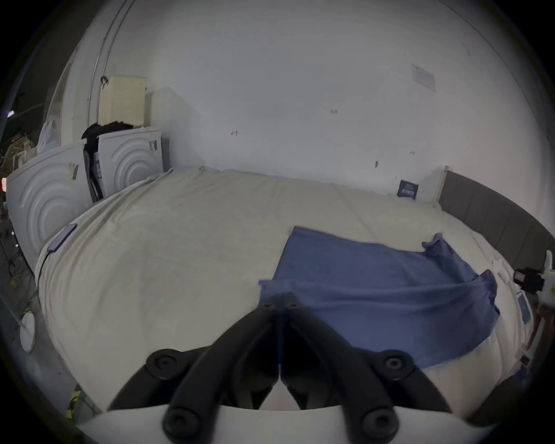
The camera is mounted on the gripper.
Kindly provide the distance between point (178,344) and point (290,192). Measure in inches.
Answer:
24.4
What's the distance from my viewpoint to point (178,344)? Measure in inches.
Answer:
5.9
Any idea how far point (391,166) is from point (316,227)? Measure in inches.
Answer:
36.8
